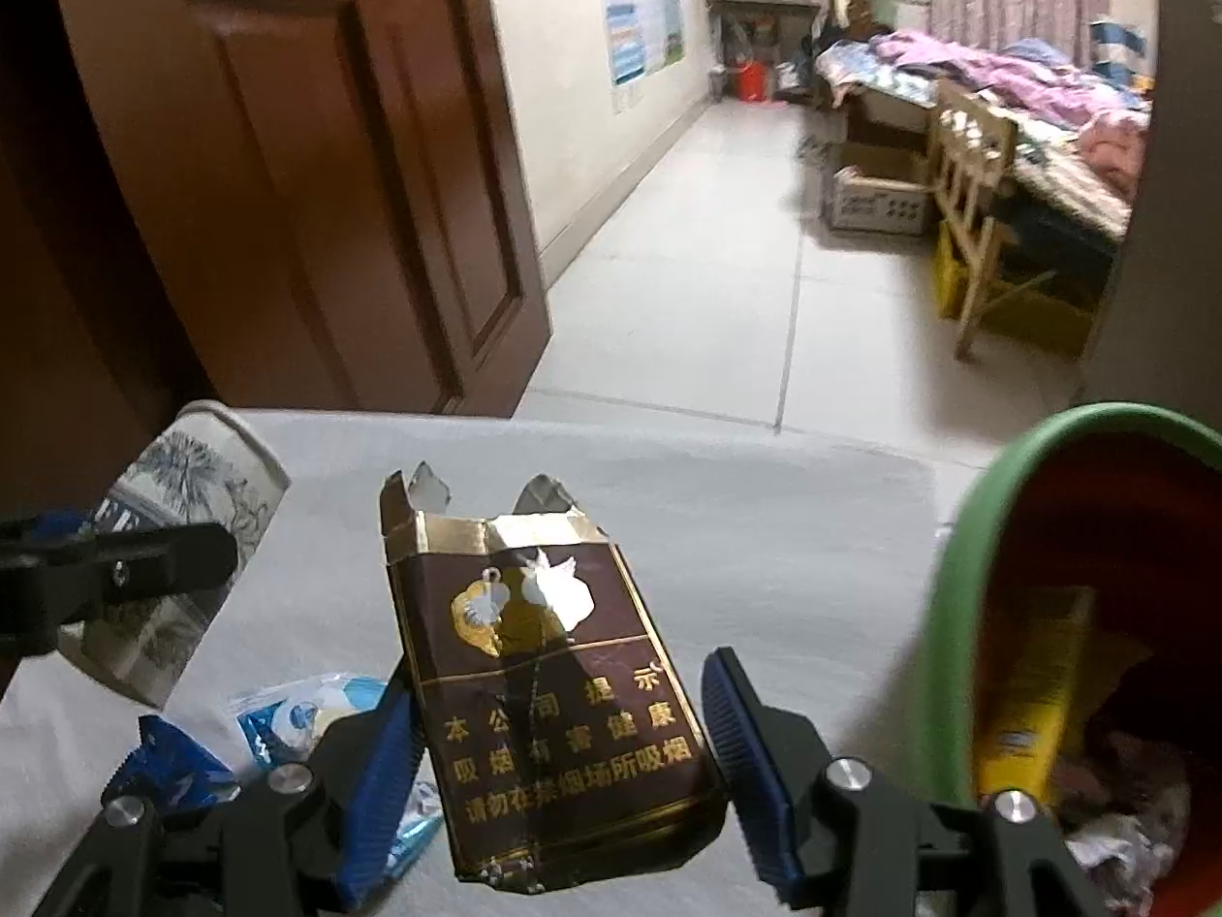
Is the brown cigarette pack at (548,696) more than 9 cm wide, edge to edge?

no

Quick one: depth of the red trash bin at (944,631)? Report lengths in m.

0.161

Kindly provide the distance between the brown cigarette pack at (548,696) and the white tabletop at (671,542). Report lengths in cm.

18.0

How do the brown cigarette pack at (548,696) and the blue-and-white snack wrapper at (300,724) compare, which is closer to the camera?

brown cigarette pack

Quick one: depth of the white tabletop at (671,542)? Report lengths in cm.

28.0

